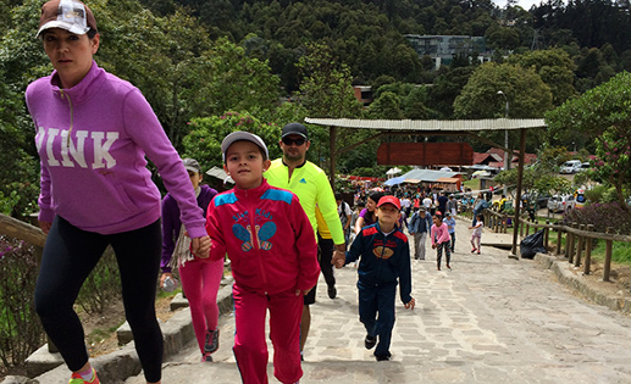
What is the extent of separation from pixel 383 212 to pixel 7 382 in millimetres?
2890

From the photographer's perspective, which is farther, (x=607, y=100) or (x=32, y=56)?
(x=32, y=56)

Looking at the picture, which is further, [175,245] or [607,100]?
[607,100]

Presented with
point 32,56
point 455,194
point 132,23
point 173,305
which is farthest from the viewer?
point 455,194

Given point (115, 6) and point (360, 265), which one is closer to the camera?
point (360, 265)

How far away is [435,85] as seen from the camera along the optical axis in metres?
73.1

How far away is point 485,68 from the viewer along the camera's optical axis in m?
55.5

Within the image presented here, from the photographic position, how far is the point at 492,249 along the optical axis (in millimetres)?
17918

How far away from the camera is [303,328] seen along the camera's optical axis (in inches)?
155

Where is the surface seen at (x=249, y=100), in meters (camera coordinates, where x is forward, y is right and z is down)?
(25.83, -3.25, -4.51)

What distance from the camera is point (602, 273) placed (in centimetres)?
979

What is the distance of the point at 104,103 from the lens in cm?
218

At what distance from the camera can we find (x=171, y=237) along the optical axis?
12.7 ft

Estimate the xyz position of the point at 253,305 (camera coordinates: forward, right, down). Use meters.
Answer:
(2.71, -0.32, 0.59)

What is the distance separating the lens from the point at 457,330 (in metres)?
5.76

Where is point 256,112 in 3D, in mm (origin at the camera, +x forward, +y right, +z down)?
(21986, -2463, -3328)

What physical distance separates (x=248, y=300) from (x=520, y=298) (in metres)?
6.82

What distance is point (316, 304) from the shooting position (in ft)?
23.2

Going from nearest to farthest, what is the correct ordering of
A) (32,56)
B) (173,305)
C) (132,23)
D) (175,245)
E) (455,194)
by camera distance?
1. (175,245)
2. (173,305)
3. (32,56)
4. (132,23)
5. (455,194)

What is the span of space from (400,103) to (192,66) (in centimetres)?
5150

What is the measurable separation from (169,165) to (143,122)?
0.69 feet

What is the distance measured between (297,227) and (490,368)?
7.05 feet

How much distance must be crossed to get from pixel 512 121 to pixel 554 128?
3.41 m
